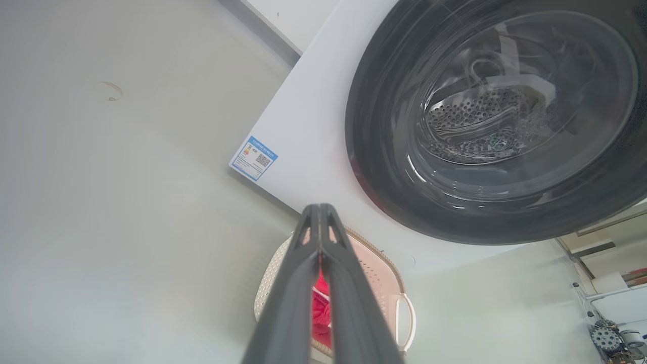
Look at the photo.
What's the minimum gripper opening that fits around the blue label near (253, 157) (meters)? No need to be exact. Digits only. 0.07
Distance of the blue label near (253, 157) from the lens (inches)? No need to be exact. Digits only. 21
